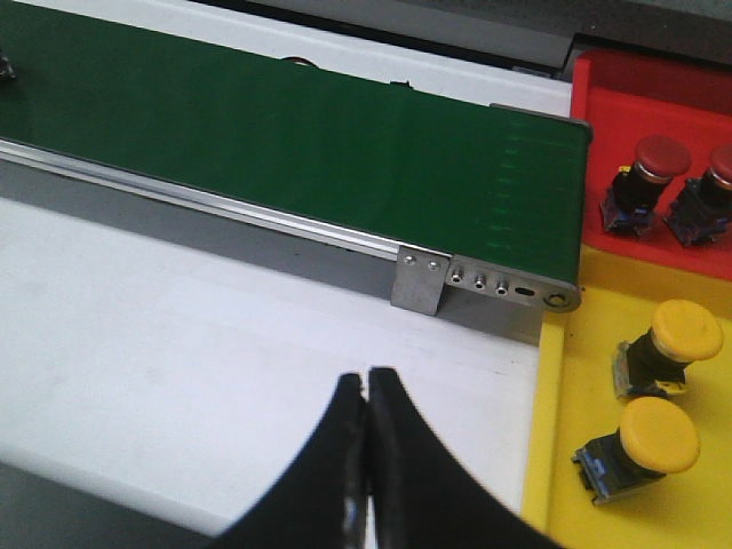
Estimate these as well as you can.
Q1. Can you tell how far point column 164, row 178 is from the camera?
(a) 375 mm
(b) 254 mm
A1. (a)

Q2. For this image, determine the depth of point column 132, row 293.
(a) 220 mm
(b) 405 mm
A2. (b)

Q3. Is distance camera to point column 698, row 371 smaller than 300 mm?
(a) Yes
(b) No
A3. (b)

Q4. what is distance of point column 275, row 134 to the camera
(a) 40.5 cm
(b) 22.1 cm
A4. (a)

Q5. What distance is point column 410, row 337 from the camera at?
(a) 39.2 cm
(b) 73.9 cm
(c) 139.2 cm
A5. (a)

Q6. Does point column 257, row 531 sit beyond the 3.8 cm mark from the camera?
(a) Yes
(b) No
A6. (a)

